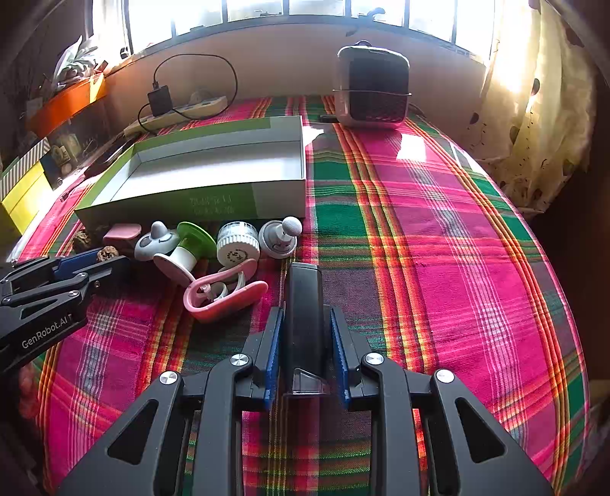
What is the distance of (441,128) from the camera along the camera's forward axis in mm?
502

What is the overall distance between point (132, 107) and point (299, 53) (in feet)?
1.558

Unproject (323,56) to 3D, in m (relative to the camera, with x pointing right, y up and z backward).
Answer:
(0.045, 0.454, -0.389)

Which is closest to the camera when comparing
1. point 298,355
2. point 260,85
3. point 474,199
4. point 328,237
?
point 298,355

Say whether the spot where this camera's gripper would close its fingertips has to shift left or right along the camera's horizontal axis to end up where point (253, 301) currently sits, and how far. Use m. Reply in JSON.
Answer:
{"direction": "left", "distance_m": 0.030}

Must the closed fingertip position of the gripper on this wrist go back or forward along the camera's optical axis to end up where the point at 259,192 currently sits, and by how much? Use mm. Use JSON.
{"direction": "forward", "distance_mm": 29}

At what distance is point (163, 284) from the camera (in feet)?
0.468

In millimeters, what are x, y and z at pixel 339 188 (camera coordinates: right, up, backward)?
(33, 61, -204)

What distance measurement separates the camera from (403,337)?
119mm

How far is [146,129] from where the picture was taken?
377 millimetres

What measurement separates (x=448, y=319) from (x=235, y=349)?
0.423ft

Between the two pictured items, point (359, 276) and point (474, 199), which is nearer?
point (359, 276)

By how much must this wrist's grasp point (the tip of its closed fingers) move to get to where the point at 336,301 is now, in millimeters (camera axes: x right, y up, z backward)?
(18, 10, -7)

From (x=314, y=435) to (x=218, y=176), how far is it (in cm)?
23.5

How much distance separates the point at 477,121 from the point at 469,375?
0.701 metres

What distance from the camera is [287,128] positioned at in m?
0.253

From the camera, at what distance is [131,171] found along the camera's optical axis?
0.246 m

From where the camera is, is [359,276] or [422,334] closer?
[422,334]

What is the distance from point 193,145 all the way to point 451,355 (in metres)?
0.343

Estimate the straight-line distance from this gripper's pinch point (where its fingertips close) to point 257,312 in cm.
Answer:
2.8

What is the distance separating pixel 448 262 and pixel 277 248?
0.126m

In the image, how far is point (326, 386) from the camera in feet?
0.292

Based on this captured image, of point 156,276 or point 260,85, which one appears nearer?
point 156,276

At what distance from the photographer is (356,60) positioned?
22.4 cm

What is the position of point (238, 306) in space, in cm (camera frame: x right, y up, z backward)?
(-3.7, -2.8, -12.6)

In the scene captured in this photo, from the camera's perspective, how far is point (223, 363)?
73mm

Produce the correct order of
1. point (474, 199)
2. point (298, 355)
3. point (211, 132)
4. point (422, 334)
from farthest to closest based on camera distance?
point (211, 132) > point (474, 199) > point (422, 334) > point (298, 355)
